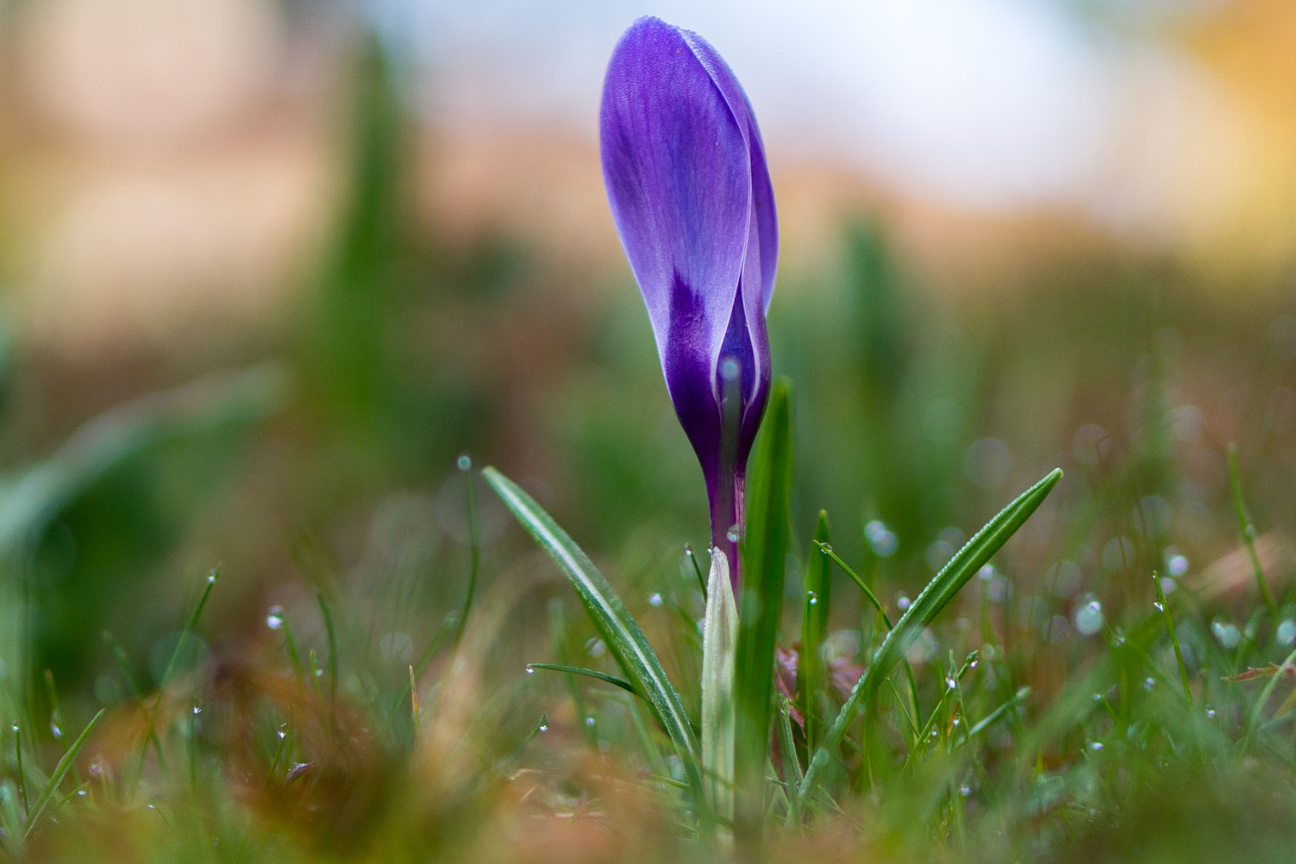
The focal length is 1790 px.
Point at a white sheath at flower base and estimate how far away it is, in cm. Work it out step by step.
Location: (717, 687)
Edges: (717, 549), (717, 814)
Size in pixels = 814 − 549 = 265 px
Physical size ≈ 2.5 cm
Distance from the camera = focal length × physical size ÷ size in pixels = 1790 × 2.5 ÷ 265 = 16.9 cm
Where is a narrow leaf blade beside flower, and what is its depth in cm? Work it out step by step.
Location: (606, 620)
Edges: (497, 468), (698, 797)
Size in pixels = √((698 − 497)² + (797 − 468)²) = 386 px
Physical size ≈ 3.8 cm
Distance from the camera = focal length × physical size ÷ size in pixels = 1790 × 3.8 ÷ 386 = 17.6 cm
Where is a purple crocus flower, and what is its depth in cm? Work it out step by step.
Location: (694, 239)
Edges: (662, 21), (736, 578)
Size in pixels = √((736 − 662)² + (578 − 21)²) = 562 px
Physical size ≈ 5.6 cm
Distance from the camera = focal length × physical size ÷ size in pixels = 1790 × 5.6 ÷ 562 = 17.8 cm
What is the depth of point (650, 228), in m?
0.180
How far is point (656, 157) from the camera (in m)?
0.176
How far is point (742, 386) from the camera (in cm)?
18.2
